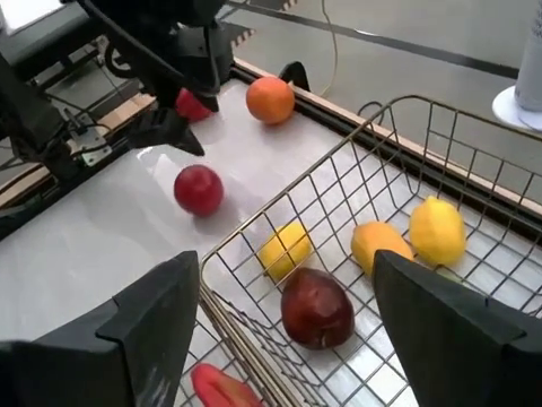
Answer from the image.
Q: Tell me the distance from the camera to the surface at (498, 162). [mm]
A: Somewhere near 1517 millimetres.
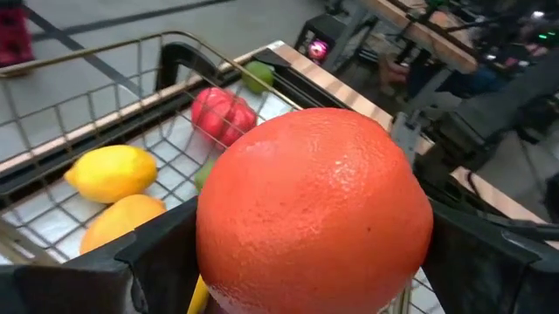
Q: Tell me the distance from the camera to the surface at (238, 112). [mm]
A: Somewhere near 333 millimetres.
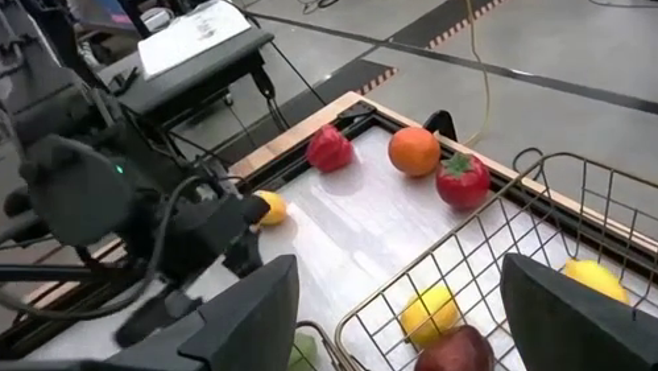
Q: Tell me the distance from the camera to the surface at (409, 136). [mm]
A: Somewhere near 639 millimetres.
